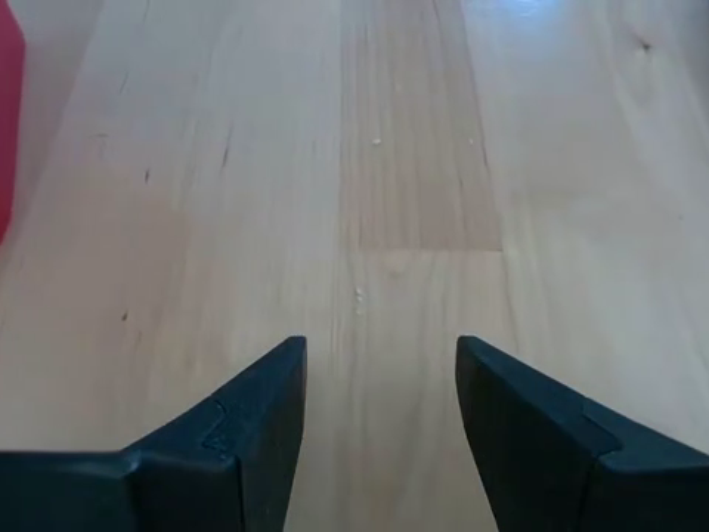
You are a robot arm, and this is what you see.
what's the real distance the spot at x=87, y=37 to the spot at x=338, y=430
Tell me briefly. I get 17.1 cm.
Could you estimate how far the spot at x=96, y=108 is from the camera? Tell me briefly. Its depth is about 16.0 cm.
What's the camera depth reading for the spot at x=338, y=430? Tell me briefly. Roughly 11.5 cm from the viewpoint.
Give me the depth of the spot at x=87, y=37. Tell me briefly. Roughly 17.7 cm.
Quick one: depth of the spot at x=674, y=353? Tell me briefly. Depth: 12.7 cm.
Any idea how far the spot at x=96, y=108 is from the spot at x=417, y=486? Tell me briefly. approx 15.6 cm
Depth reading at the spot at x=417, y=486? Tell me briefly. Maybe 11.0 cm.
